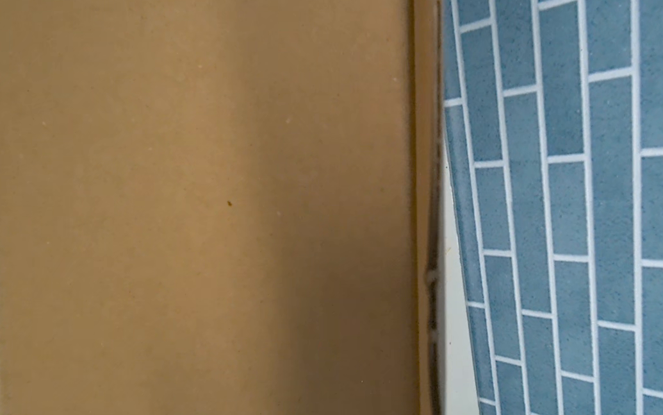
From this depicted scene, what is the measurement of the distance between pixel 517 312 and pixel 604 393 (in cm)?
11.8

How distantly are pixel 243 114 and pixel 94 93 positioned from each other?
2.22 inches

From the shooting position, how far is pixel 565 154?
14.70 inches

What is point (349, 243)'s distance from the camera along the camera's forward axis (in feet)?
0.396

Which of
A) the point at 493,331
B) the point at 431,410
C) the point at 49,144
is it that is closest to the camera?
the point at 431,410

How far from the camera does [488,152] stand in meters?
0.435

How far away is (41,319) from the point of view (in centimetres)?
17.7

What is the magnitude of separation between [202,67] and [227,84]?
1.0cm

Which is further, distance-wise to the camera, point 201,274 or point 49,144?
point 49,144

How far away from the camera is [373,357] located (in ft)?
0.386

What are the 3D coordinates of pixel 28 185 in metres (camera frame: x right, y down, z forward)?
(-0.099, -0.005, 0.178)

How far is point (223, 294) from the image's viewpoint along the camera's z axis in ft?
0.460

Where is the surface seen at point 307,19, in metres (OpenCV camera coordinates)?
(-0.005, -0.046, 0.125)

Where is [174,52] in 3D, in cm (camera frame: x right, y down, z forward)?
(-4.3, -4.2, 14.7)

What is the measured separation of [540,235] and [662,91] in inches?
6.38

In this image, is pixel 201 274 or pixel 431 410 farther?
pixel 201 274

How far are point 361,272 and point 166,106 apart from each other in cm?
7.7

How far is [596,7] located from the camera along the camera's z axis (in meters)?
0.333

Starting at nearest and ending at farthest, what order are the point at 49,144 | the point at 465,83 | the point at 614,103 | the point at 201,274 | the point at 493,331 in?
the point at 201,274, the point at 49,144, the point at 614,103, the point at 465,83, the point at 493,331

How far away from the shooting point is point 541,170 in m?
0.393

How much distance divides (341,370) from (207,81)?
87 millimetres

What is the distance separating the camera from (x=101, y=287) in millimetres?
163

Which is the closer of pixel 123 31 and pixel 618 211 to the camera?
pixel 123 31
